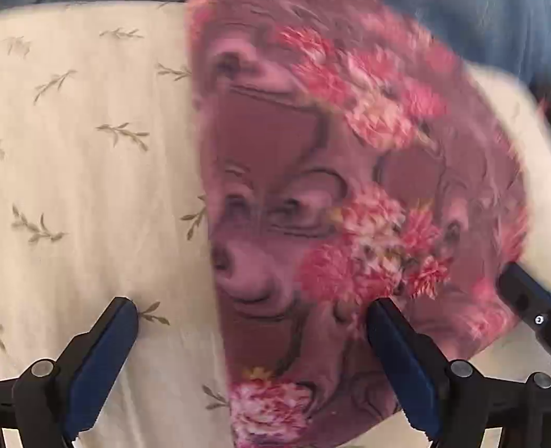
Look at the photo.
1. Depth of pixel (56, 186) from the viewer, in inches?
~4.3 in
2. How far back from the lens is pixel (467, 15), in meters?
~0.271 m
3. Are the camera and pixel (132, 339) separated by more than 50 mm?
yes
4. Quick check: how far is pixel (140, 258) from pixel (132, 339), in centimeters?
~3.0 cm
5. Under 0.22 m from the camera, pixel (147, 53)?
yes
